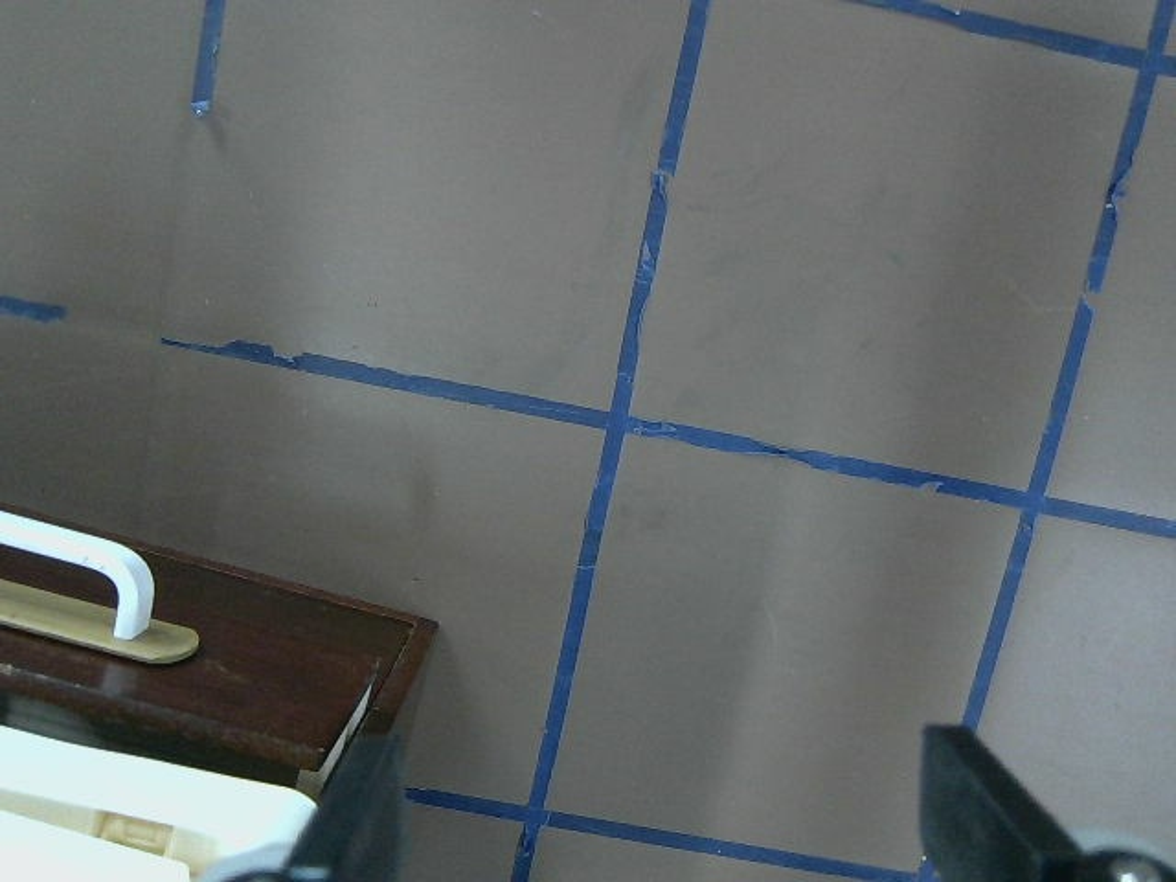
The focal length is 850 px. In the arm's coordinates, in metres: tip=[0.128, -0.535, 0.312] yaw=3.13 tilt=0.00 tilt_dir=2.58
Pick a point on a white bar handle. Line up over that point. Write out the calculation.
White bar handle: at (39, 537)
Going straight down, the gripper lands at: (614, 492)
Error right in the image ≈ -0.213 m
Error up in the image ≈ 0.015 m, after correcting for the viewing angle (in raw pixels, the point is below the landing spot)
Image right, in the arm's axes = (cos(yaw), sin(yaw)) = (cos(3.13), sin(3.13)) = (-1.000, 0.012)
Image up, in the arm's axes = (-sin(yaw), cos(yaw)) = (-0.012, -1.000)
Move = error right * image right + error up * image up = -0.213 * (-1.000, 0.012) + 0.015 * (-0.012, -1.000) = (0.213, -0.018) m
Goal = tip + move = (0.128, -0.535) + (0.213, -0.018) = (0.341, -0.553) m
Length of the move = sqrt(0.213^2 + (-0.018)^2) = 0.214 m
Already lined up (within 0.02 m)? 0.214 >= 0.02, so no
